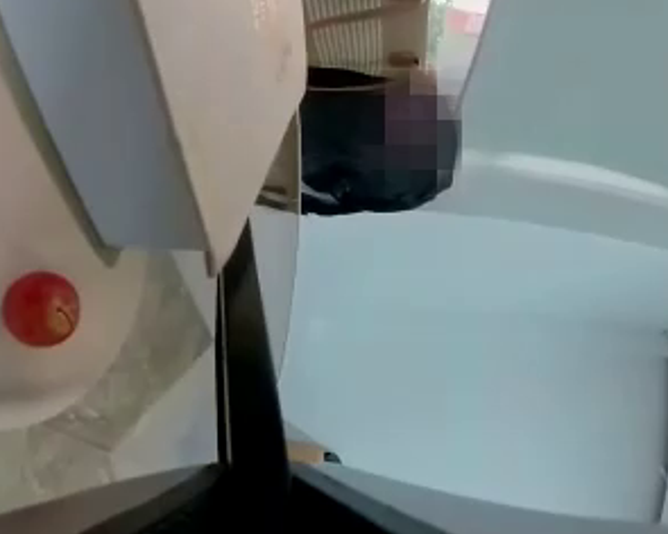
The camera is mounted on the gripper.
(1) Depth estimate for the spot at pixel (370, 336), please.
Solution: 171.9 cm
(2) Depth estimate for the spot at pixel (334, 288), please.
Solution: 162.7 cm
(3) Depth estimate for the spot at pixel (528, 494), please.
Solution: 143.8 cm
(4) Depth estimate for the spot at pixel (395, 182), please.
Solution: 63.6 cm
